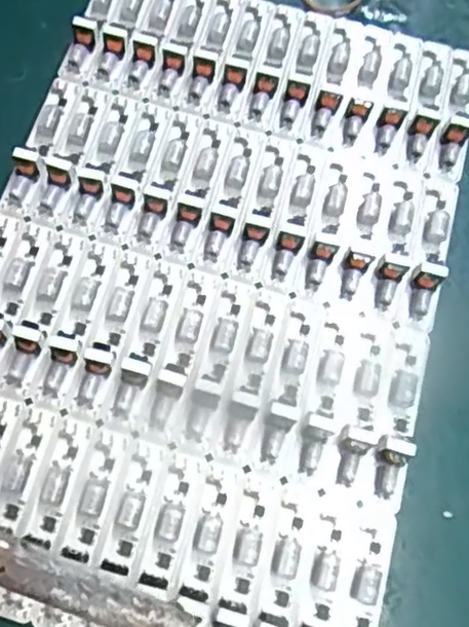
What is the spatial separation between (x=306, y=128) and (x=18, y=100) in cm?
13.4

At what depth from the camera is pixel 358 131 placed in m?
0.313

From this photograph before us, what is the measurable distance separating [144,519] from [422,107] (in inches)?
8.64

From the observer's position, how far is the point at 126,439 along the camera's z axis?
262 millimetres

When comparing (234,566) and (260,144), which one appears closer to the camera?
(234,566)

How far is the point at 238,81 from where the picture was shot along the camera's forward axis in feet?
1.035

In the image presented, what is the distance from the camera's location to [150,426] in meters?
0.265

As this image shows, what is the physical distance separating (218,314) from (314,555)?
0.330 feet

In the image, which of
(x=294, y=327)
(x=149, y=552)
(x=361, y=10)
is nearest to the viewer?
(x=149, y=552)

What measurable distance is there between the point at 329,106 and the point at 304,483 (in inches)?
6.71

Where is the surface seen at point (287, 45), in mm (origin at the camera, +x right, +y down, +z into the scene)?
(25, -128, 324)

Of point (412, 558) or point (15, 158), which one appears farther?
point (15, 158)

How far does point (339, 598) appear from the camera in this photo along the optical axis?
25.0cm

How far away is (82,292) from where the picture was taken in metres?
0.271

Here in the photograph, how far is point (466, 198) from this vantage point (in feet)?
1.017

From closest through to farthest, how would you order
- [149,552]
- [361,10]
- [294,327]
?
[149,552], [294,327], [361,10]

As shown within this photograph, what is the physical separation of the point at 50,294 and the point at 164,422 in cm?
7.1

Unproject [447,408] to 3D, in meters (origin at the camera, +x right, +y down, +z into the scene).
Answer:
(0.085, 0.038, 0.278)

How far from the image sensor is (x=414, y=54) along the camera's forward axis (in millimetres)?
331

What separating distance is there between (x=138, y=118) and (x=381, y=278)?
0.132m

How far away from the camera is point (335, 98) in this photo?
12.42 inches

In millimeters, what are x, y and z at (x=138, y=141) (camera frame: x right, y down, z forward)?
(-44, -78, 303)

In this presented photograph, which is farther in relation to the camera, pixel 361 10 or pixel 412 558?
pixel 361 10
